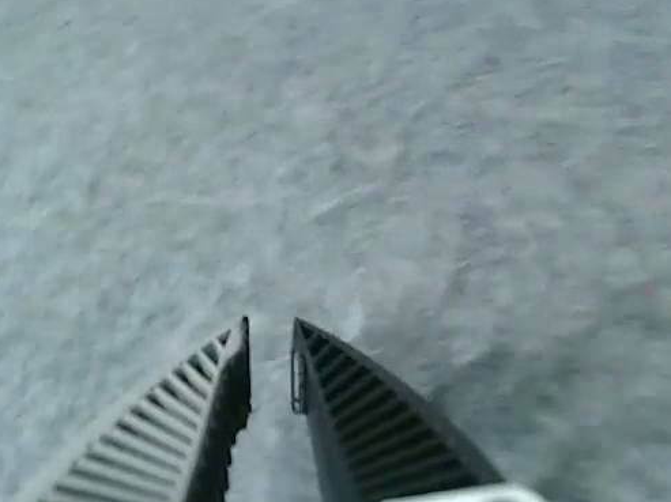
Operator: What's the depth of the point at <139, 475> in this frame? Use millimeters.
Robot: 85 millimeters
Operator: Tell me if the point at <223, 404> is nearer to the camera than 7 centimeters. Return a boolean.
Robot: false
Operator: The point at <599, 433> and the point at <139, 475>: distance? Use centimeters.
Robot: 15.4 centimeters
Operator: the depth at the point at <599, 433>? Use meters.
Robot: 0.192 meters
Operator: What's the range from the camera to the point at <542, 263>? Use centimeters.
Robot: 23.0 centimeters
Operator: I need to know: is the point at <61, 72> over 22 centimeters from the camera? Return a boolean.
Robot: true
